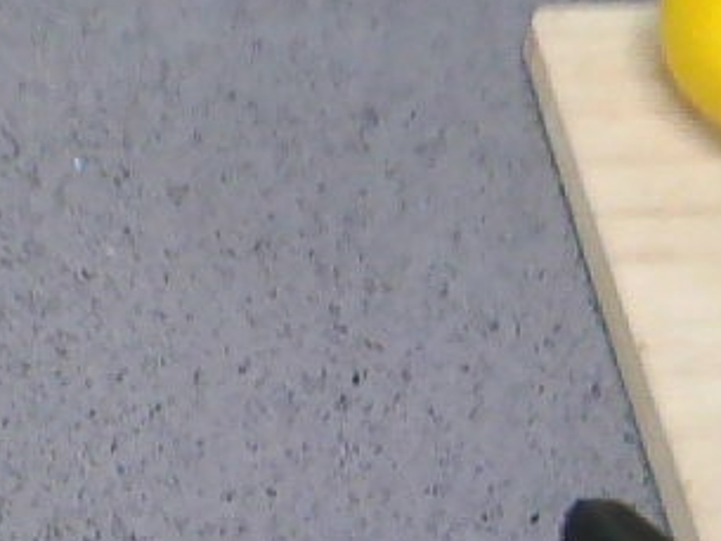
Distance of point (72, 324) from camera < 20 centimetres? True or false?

false

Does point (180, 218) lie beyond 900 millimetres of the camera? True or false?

false

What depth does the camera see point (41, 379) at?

~33.0 centimetres

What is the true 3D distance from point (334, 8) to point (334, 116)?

~5.9 centimetres

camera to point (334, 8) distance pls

~44.4 centimetres

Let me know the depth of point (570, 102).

~39.4 centimetres

